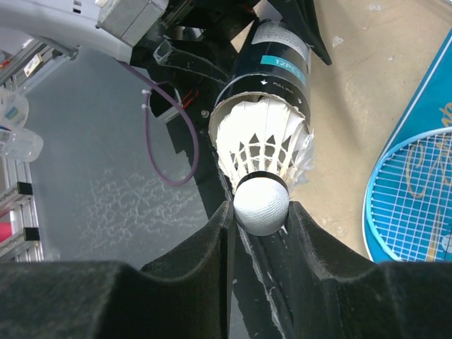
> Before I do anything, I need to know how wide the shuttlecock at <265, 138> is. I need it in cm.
5.2 cm
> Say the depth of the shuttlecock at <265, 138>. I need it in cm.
Approximately 16.6 cm.
